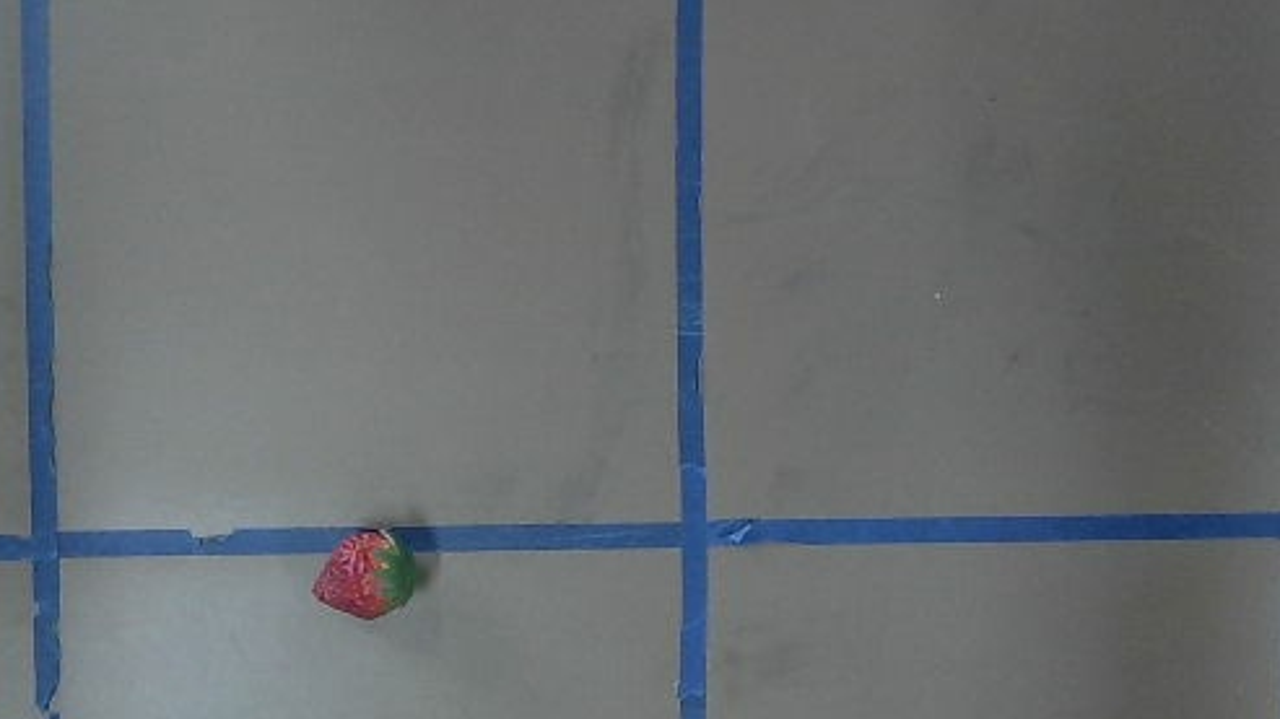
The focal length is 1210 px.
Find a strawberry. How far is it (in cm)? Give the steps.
Location: (369, 577)
Edges: (350, 613), (390, 534)
Size in pixels = √((390 - 350)² + (613 - 534)²) = 89 px
Physical size ≈ 3.1 cm
Distance = focal length · physical size / size in pixels = 1210 · 3.1 / 89 = 42.1 cm
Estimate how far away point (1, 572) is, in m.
0.45
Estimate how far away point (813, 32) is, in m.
0.45
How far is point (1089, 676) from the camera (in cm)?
46.8
